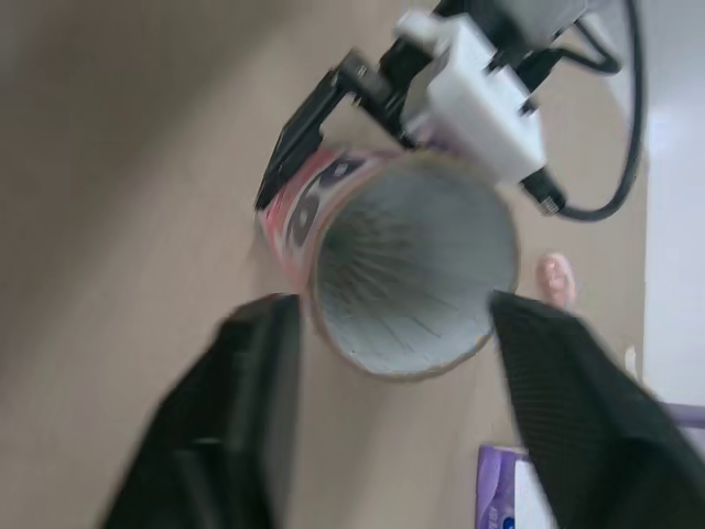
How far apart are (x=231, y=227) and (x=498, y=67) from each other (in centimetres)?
15.2

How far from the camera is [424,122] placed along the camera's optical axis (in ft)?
0.437

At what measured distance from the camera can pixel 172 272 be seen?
20.8cm

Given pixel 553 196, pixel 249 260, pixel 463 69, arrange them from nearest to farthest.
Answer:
pixel 463 69 < pixel 553 196 < pixel 249 260

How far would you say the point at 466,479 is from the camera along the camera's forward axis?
331 millimetres

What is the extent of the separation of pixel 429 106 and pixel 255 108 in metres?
0.152

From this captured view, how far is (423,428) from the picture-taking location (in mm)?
306

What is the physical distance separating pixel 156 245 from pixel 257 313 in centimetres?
14.5

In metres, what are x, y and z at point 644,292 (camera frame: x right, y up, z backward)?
(0.438, -0.042, -0.644)

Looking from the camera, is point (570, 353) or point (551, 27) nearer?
point (570, 353)

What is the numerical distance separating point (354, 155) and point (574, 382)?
0.094 meters

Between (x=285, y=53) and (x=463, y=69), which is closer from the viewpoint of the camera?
(x=463, y=69)

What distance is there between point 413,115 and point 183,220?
0.132 m

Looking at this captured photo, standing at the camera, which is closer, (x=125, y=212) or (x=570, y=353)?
(x=570, y=353)

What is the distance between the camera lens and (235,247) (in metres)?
0.230

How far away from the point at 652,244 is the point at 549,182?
0.640 meters

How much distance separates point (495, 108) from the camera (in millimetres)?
122

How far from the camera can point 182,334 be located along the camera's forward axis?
0.207 meters

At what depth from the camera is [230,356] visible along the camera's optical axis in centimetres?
6.8

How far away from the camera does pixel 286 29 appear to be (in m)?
0.268

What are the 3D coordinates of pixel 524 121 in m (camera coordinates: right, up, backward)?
(0.053, 0.044, -0.133)

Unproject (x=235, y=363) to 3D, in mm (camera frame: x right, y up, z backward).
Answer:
(-18, -15, -66)

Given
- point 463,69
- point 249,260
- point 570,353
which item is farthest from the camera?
point 249,260
